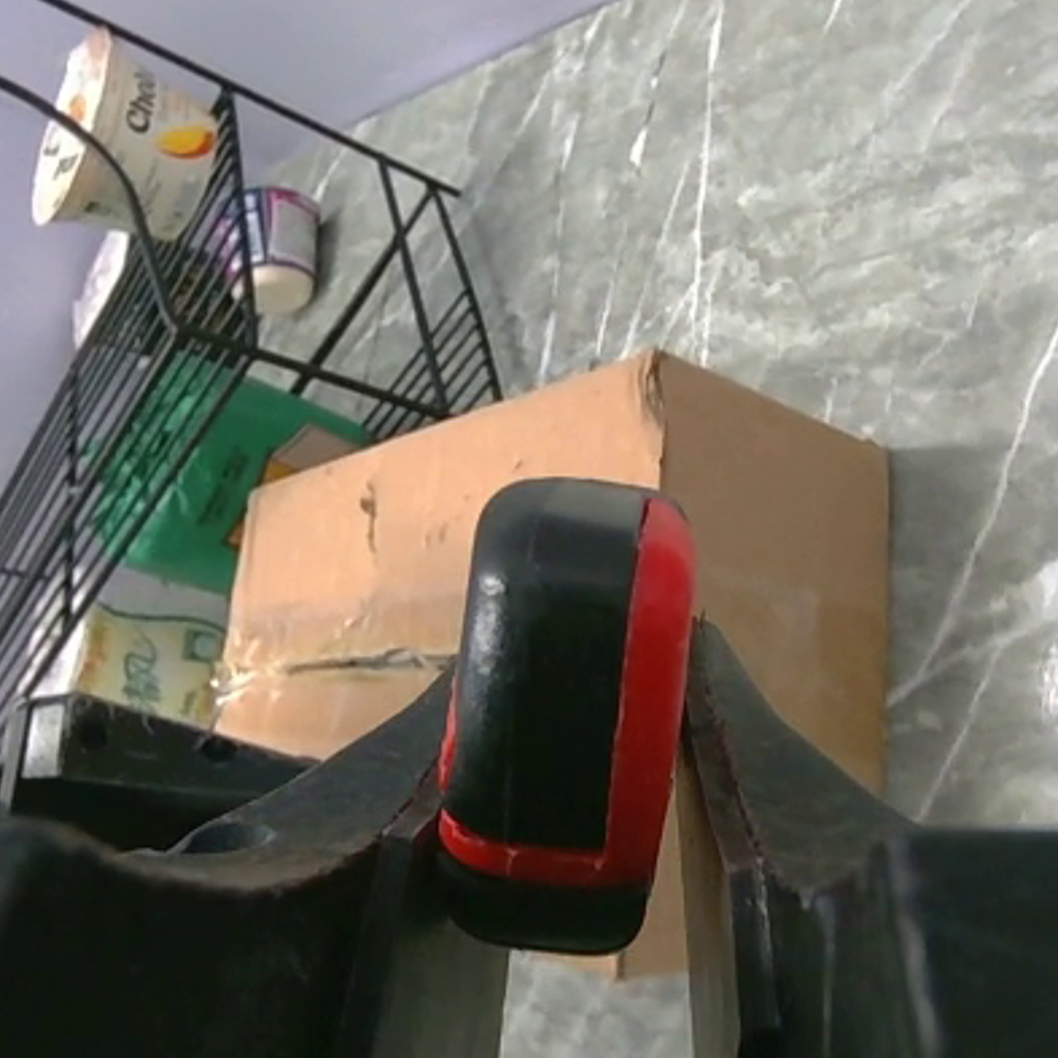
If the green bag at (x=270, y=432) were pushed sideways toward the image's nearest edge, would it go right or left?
left
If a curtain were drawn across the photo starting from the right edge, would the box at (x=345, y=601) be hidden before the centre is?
no
